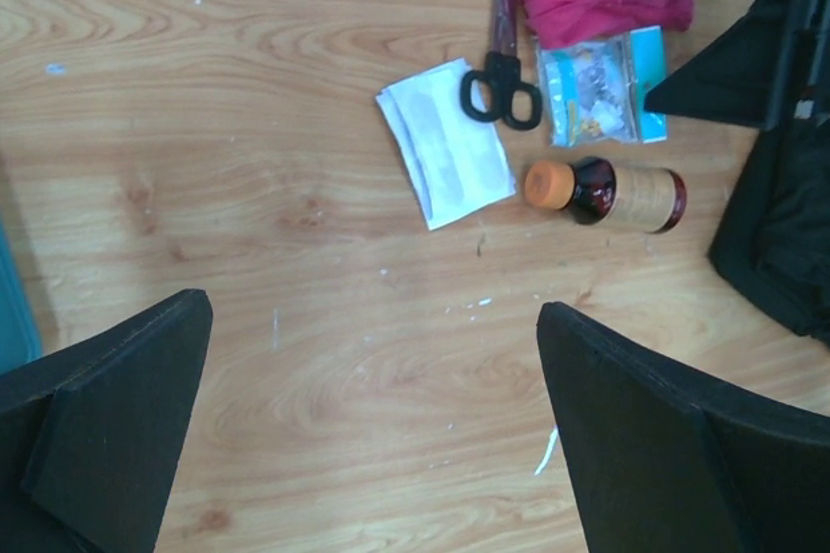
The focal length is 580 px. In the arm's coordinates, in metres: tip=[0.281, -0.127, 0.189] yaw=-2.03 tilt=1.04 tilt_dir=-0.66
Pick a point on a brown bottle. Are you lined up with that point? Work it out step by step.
Brown bottle: pixel (612, 195)
Where the gripper would land, going straight down: (266, 310)
Gap right in the picture: about 0.198 m
Gap up in the picture: about 0.074 m
Picture right, in the arm's axes = (cos(yaw), sin(yaw)) = (cos(-2.03), sin(-2.03)) = (-0.443, -0.896)
Picture up, in the arm's axes = (-sin(yaw), cos(yaw)) = (0.896, -0.443)
Move = gap right * picture right + gap up * picture up = 0.198 * (-0.443, -0.896) + 0.074 * (0.896, -0.443) = (-0.021, -0.210) m
Goal = tip + move = (0.281, -0.127) + (-0.021, -0.210) = (0.260, -0.337) m
Distance to move = sqrt((-0.021)^2 + (-0.210)^2) = 0.211 m
Lined up (within 0.02 m)? 0.211 >= 0.02, so no
